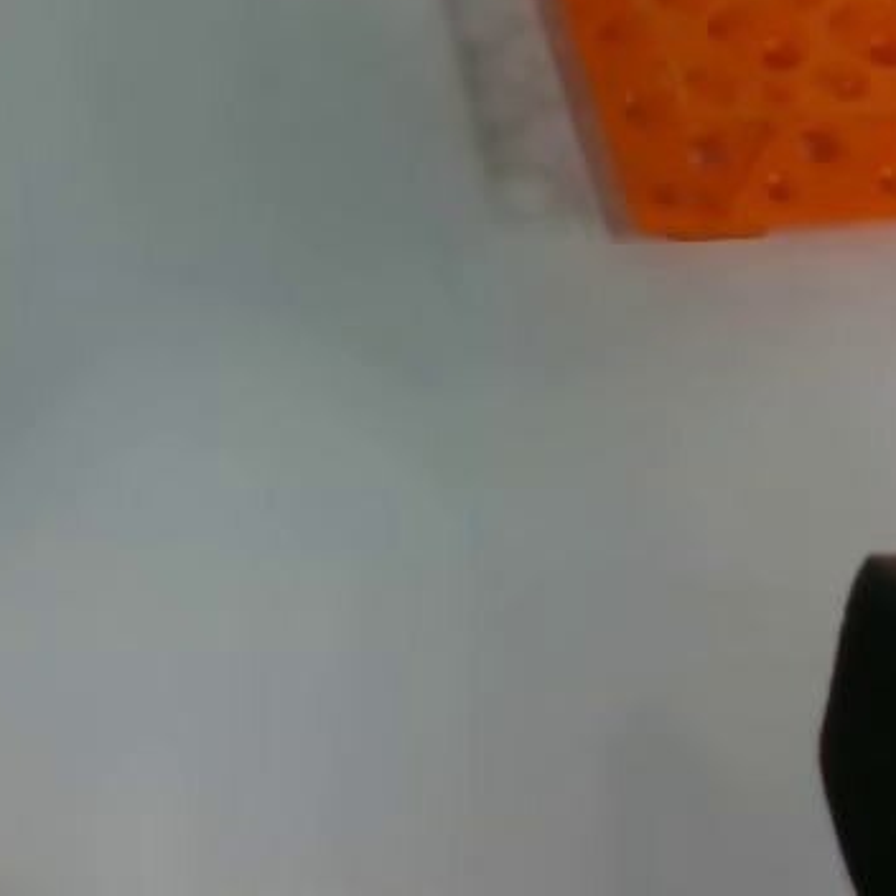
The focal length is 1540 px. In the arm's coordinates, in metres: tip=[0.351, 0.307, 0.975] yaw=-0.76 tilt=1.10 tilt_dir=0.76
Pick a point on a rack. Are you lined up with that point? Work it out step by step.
Rack: at (792, 8)
Going straight down, the gripper lands: below the image
Error right in the image ≈ 0.148 m
Error up in the image ≈ 0.245 m
Image right, in the arm's axes = (cos(yaw), sin(yaw)) = (cos(-0.76), sin(-0.76)) = (0.725, -0.689)
Image up, in the arm's axes = (-sin(yaw), cos(yaw)) = (0.689, 0.725)
Move = error right × image right + error up × image up = 0.148 × (0.725, -0.689) + 0.245 × (0.689, 0.725) = (0.276, 0.076) m
Goal = tip + move = (0.351, 0.307) + (0.276, 0.076) = (0.627, 0.383) m
Length of the move = √(0.276² + 0.076²) = 0.286 m
Lined up (within 0.02 m)? 0.286 ≥ 0.02, so no
